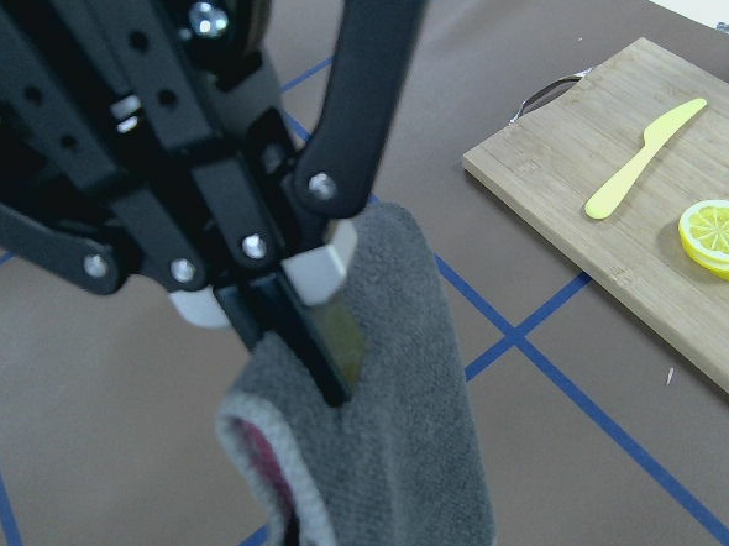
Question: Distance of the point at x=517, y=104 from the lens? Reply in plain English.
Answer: The z-distance from the camera to the point at x=517, y=104 is 58.6 cm.

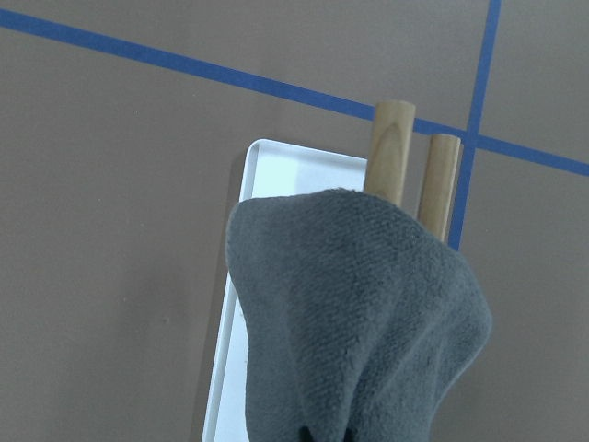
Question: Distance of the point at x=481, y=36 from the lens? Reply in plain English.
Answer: The z-distance from the camera to the point at x=481, y=36 is 31.9 cm.

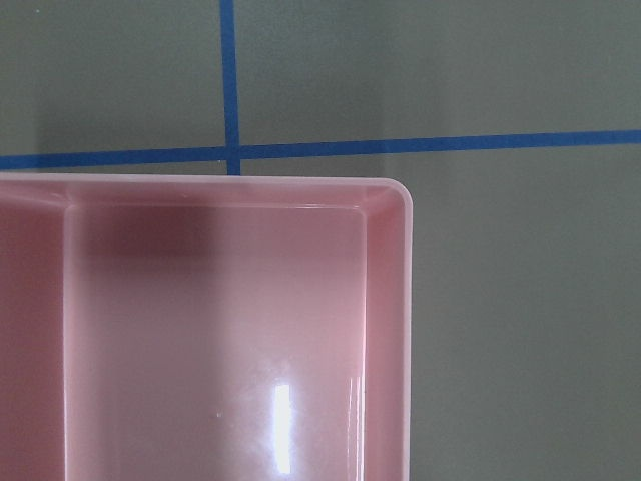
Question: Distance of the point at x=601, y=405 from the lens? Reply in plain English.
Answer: The z-distance from the camera to the point at x=601, y=405 is 35.6 cm.

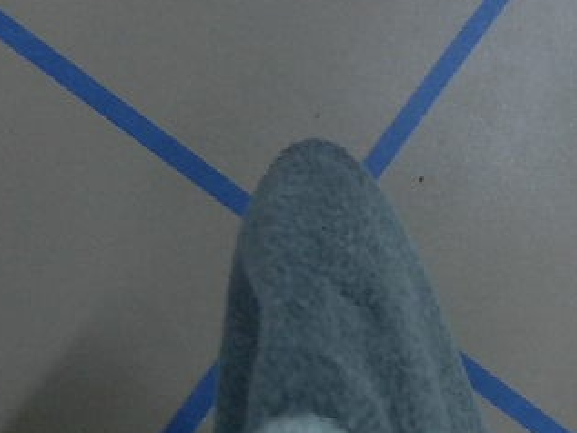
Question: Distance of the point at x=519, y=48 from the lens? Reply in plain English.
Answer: The z-distance from the camera to the point at x=519, y=48 is 38.6 cm.

